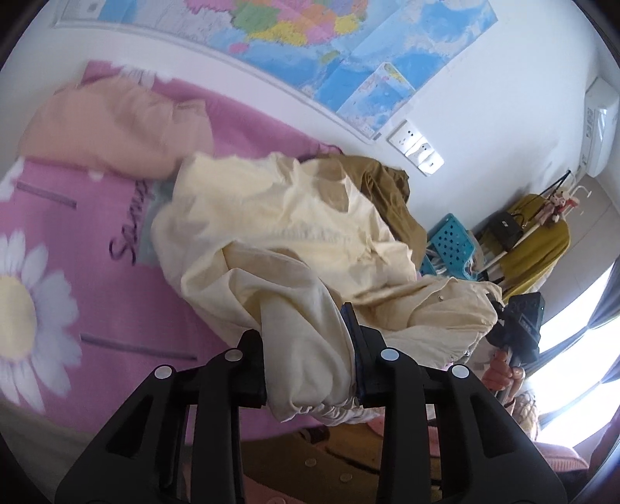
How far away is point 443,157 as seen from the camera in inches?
26.81

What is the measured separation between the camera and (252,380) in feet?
0.23

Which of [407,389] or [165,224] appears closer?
[407,389]

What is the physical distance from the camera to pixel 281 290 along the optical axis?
0.11 m

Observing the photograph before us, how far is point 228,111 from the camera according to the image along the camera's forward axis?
1.391ft

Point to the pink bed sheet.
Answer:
(97, 271)

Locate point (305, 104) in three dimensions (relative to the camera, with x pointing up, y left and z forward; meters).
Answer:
(0.329, 0.011, 0.471)

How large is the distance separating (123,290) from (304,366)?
0.658 ft

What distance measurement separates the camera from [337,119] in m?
0.52

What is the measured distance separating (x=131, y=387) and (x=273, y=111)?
0.55 meters

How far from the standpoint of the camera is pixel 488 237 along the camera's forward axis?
43.85 inches

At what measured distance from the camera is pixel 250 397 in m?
0.07

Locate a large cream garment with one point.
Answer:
[279, 233]

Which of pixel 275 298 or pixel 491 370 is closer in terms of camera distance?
pixel 275 298

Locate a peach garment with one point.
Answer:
[116,132]

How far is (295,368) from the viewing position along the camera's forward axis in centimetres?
8.1

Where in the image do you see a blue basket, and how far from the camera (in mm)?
[450, 248], 950 mm

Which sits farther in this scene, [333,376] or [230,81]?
[230,81]

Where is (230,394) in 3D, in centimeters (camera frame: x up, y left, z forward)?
(-4.5, 2.5, 6.2)

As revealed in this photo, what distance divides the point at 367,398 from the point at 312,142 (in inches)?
22.56
